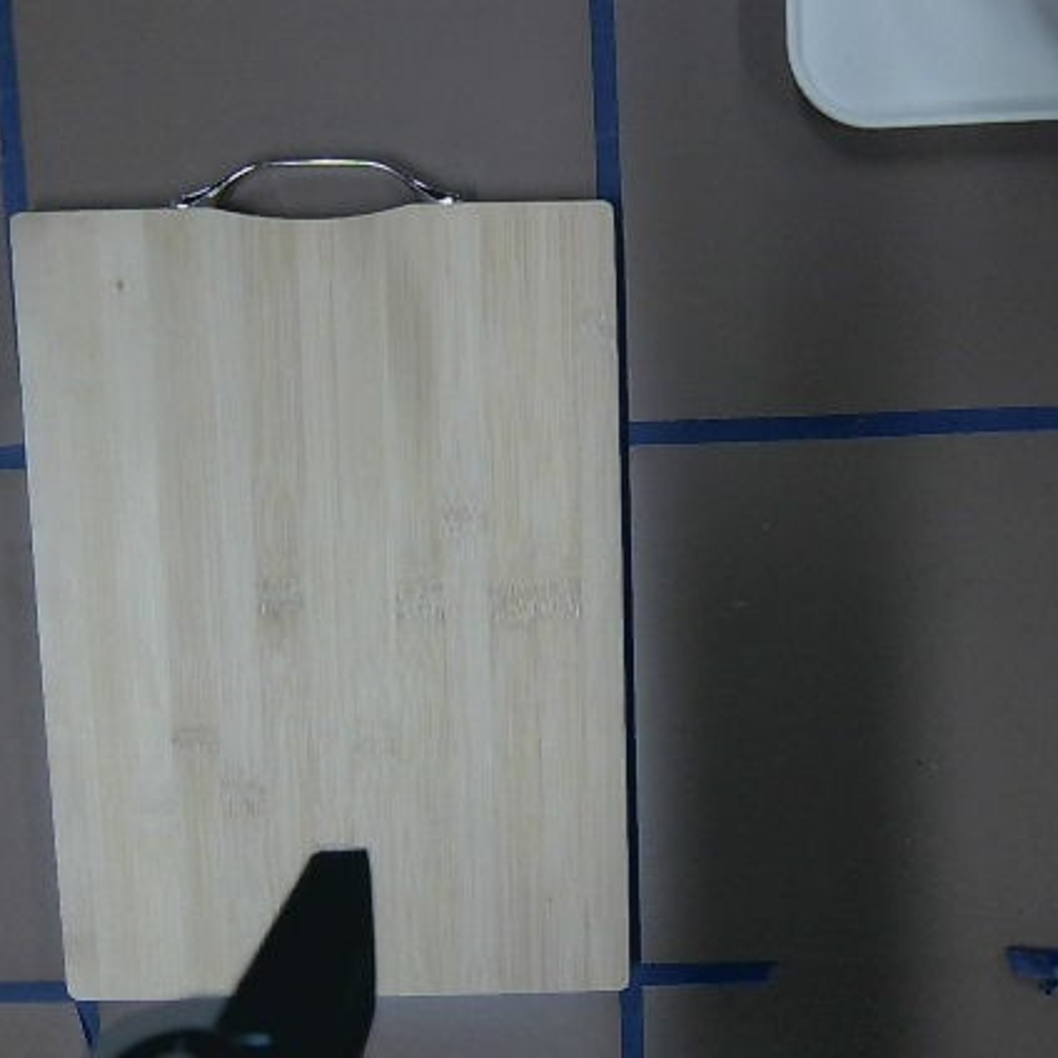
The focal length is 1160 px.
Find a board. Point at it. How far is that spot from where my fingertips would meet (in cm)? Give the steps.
Where the fingertips would meet: at (715, 878), depth: about 16.0 cm
Board: at (320, 585), depth: about 47.2 cm
Ahead = object depth - fingertip depth = 47.2 - 16.0 = 31.2 cm
Right of the fingertips: about -13.7 cm
Down from the fingertips: about -0.8 cm
Total distance = sqrt(ahead^2 + right^2 + down^2) = sqrt(31.2^2 + (-13.7)^2 + (-0.8)^2) = 34.1 cm
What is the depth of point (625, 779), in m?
0.486
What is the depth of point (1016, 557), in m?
0.485
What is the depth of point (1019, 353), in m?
0.475
